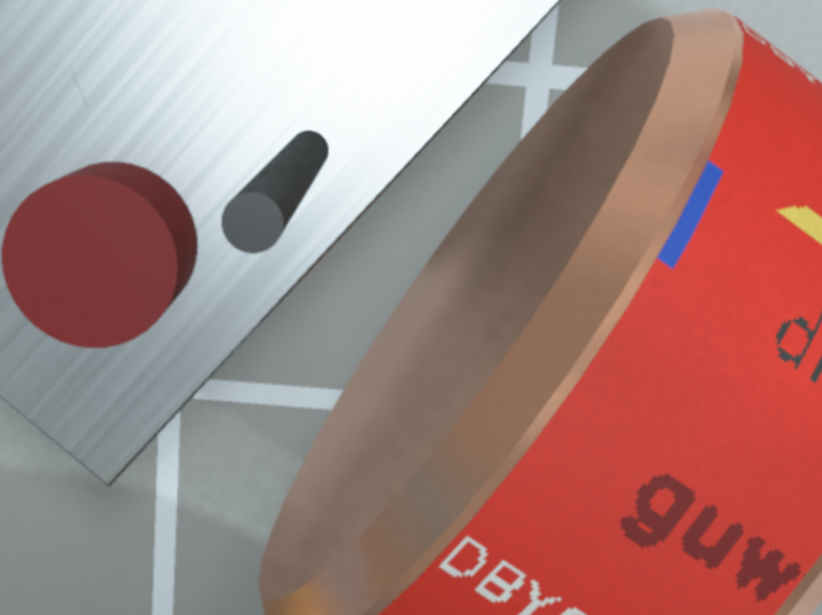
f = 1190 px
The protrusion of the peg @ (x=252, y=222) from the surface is 2.3 inches.
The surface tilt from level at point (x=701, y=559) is 6°.
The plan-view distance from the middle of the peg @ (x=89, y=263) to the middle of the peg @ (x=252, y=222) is 1.2 inches.
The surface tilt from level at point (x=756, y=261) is 36°.
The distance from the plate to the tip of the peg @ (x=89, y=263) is 0.6 inches.
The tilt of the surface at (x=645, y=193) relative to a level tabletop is 55°.
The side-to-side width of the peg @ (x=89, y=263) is 0.9 inches.
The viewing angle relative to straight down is 14°.
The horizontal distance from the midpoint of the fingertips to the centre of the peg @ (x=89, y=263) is 1.8 inches.
